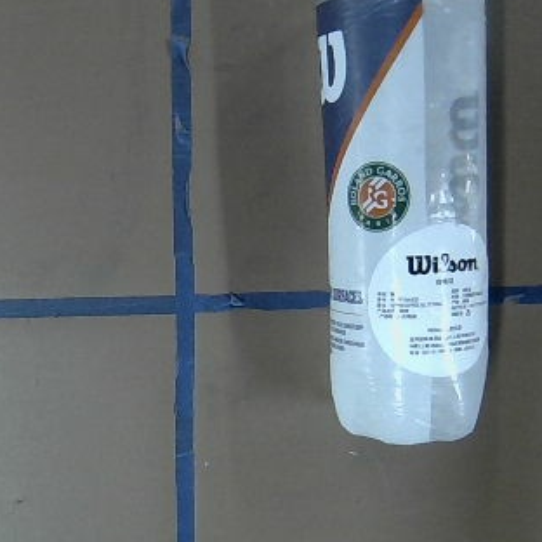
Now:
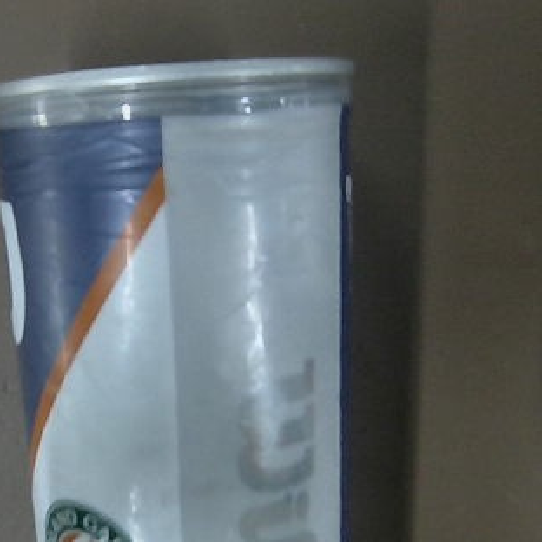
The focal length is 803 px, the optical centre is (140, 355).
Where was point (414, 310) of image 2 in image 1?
[500, 114]
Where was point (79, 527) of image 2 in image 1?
[373, 174]
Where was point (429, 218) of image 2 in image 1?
[506, 64]
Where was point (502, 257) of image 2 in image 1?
out of view
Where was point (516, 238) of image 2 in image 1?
out of view
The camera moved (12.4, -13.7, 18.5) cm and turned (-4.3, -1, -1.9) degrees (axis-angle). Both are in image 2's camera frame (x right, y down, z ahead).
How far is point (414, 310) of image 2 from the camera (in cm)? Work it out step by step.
Match in image 1: (500, 114)
Lens distortion: small
Without the rotation = (500, 114) rotated by (4.3, 1, 1.9) degrees = (536, 57)
Shift in y = 57 - 310 = -253 px
Pixels from centre = 57 - 355 = -298 px
Depth = (focal length * move down - pixels from centre * move ahead) / shift = (803 * (-13.7) - (-298) * 18.5) / (-253) = (-11001.1 - (-5513)) / (-253) = -5488.1 / (-253) = 21.7 cm
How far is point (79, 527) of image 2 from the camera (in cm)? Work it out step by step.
Match in image 1: (373, 174)
Lens distortion: small
Without the rotation = (373, 174) rotated by (4.3, 1, 1.9) degrees = (400, 117)
Shift in y = 117 - 527 = -410 px
Pixels from centre = 117 - 355 = -238 px
Depth = (focal length * move down - pixels from centre * move ahead) / shift = (803 * (-13.7) - (-238) * 18.5) / (-410) = (-11001.1 - (-4403)) / (-410) = -6598.1 / (-410) = 16.1 cm
